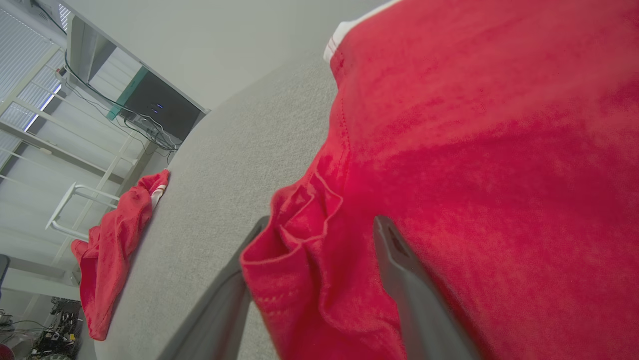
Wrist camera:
Question: Which one's further back, the spot at (238, 104) or the spot at (72, 172)?
Answer: the spot at (72, 172)

Question: Along the camera's depth axis, how much farther is the spot at (388, 32) than the spot at (462, 85)?
Answer: 0.020m

Question: What's the distance to the spot at (402, 115) from the camera position?
Answer: 0.090m

Question: i need the depth for the spot at (101, 249)
Answer: 0.328m

Question: How far from the spot at (402, 115) is the spot at (462, 85)?
Answer: 0.021m

Question: What's the distance to the spot at (315, 143) from the camera position?
Answer: 0.172m

Question: I'd like to know the distance between the spot at (238, 104) and the spot at (101, 249).
Answer: 0.277m

